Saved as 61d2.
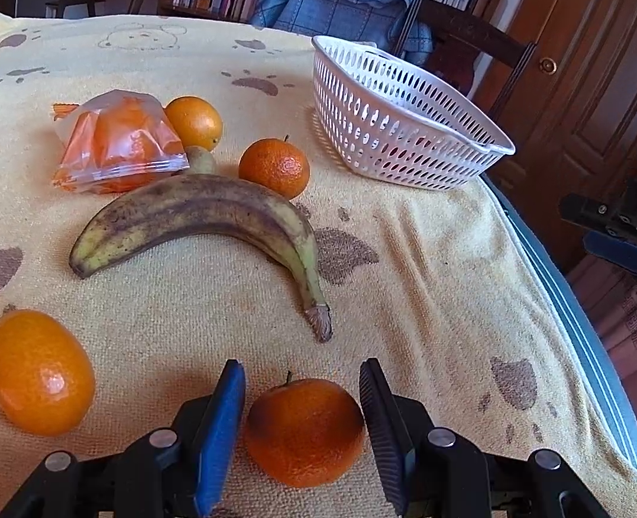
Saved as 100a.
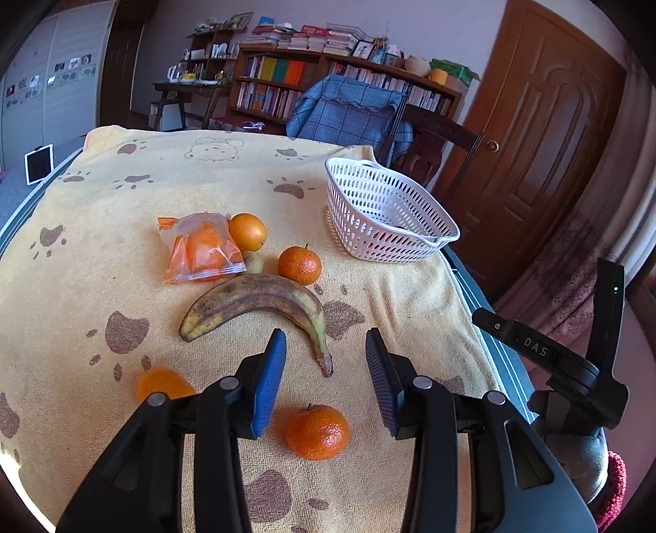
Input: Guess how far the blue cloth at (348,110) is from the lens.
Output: Around 42.0 in.
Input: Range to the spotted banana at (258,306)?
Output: Around 7.7 in.
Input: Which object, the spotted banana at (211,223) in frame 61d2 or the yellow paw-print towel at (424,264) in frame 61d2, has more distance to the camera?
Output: The yellow paw-print towel.
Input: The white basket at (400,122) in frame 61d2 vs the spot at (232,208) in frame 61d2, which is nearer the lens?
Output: The spot at (232,208) in frame 61d2.
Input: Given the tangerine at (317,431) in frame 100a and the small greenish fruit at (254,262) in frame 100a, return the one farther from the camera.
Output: The small greenish fruit.
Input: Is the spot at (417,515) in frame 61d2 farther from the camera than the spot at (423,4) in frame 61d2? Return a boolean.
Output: False
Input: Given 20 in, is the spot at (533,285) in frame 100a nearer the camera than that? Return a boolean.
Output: False
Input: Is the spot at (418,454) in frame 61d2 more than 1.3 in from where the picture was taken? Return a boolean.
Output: True
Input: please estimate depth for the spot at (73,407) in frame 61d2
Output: Around 3.4 in.
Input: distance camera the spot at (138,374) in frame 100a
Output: Around 5.3 in.
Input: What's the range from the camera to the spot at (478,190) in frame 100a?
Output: Around 48.2 in.
